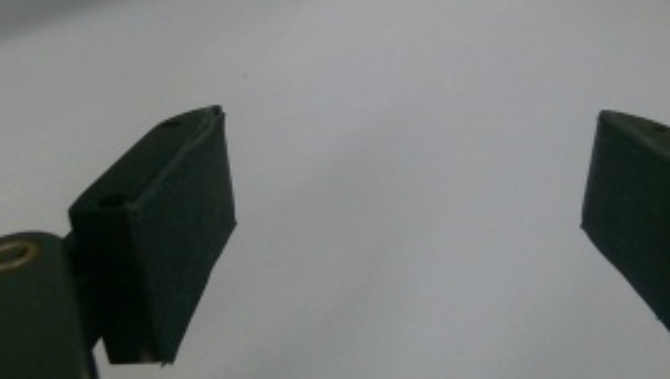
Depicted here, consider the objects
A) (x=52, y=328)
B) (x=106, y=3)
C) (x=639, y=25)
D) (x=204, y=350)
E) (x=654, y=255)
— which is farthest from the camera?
(x=639, y=25)

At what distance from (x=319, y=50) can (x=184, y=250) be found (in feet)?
0.50

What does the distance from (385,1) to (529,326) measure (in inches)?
6.10

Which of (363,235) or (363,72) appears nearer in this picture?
(363,235)

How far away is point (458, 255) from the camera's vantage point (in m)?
0.19

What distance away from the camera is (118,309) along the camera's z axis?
0.263 feet

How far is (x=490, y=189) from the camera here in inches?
8.15

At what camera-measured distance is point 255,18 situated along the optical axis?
22.6cm

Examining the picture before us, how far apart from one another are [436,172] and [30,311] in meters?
0.16

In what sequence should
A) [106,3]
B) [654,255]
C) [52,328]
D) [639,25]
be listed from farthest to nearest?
1. [639,25]
2. [106,3]
3. [654,255]
4. [52,328]

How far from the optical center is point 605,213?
0.10 meters

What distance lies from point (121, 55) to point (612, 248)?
0.18 metres

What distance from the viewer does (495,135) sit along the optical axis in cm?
21.9

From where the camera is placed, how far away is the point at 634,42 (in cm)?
26.1

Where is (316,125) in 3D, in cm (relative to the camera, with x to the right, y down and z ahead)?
(-0.7, -2.5, 20.7)

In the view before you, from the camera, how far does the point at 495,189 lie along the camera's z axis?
0.21 m

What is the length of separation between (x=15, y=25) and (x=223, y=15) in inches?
3.00

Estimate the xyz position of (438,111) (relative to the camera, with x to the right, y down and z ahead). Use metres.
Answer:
(0.044, -0.033, 0.220)

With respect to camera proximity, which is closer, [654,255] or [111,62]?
[654,255]

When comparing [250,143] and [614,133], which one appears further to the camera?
[250,143]

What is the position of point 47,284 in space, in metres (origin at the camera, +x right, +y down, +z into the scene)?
(-0.036, 0.012, 0.070)

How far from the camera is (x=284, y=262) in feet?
0.59

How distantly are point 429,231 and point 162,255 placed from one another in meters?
0.13
